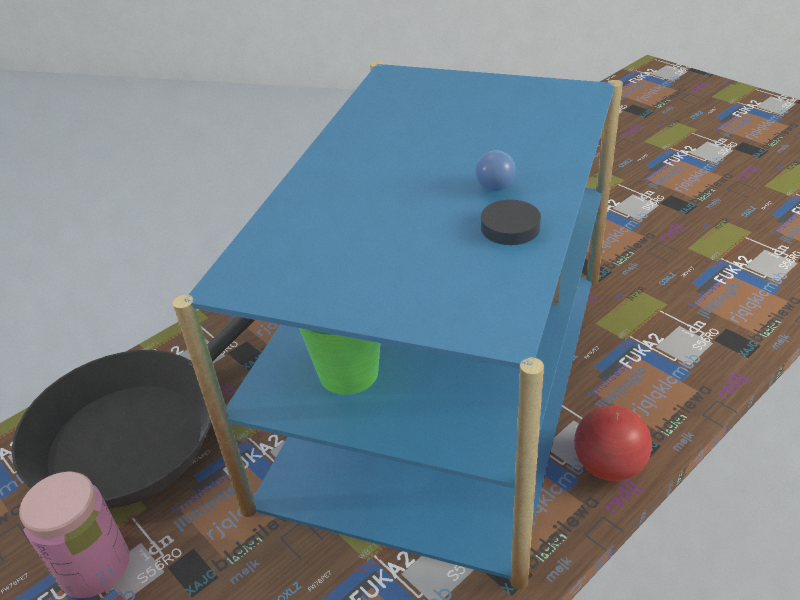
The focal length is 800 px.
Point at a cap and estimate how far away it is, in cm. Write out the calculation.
Position in the image: (510, 222)
Endpoints: (481, 222), (540, 222)
Size in the image = 540 − 481 = 59 px
True size ≈ 5.4 cm
Depth = focal length × true size / size in the image = 800 × 5.4 / 59 = 73.2 cm
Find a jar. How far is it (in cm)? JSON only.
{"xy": [74, 534], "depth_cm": 76.5}
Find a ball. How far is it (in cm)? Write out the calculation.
Position in the image: (495, 170)
Endpoints: (481, 184), (509, 156)
Size in the image = √((509 − 481)² + (184 − 156)²) = 40 px
True size ≈ 3.7 cm
Depth = focal length × true size / size in the image = 800 × 3.7 / 40 = 74.0 cm
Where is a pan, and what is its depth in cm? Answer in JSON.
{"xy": [120, 422], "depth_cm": 100.9}
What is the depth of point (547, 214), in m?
0.764
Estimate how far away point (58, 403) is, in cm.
101.1
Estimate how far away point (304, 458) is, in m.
0.943
